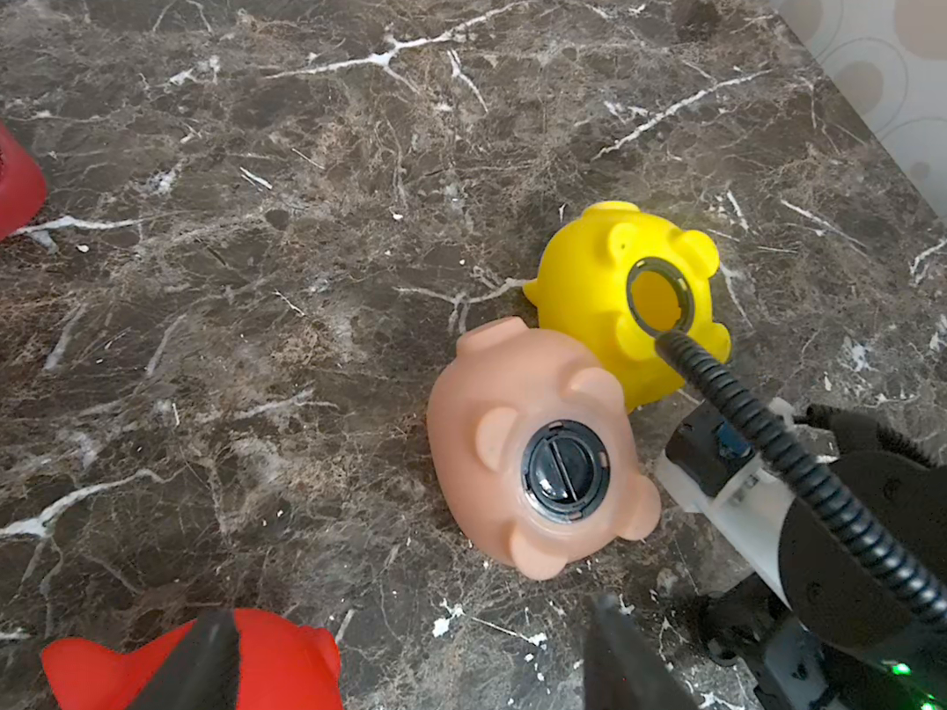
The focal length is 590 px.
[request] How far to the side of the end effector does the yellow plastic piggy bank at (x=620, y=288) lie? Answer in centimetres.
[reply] The horizontal offset in the image from the tool tip to the yellow plastic piggy bank at (x=620, y=288) is 11.7 centimetres to the right.
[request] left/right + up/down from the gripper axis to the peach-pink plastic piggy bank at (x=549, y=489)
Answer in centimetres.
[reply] The sideways and vertical offset from the gripper's axis to the peach-pink plastic piggy bank at (x=549, y=489) is 6.6 centimetres to the right and 10.7 centimetres down.
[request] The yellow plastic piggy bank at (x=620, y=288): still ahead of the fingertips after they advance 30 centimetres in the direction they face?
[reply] No
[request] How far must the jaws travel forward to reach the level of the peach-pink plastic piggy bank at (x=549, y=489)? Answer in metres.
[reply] The forward distance from the fingertips along the gripper's pointing direction to the peach-pink plastic piggy bank at (x=549, y=489) is 0.148 metres.
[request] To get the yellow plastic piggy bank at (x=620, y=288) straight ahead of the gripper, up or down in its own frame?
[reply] To aim directly at the yellow plastic piggy bank at (x=620, y=288), the end effector must shift, in its own frame, down.
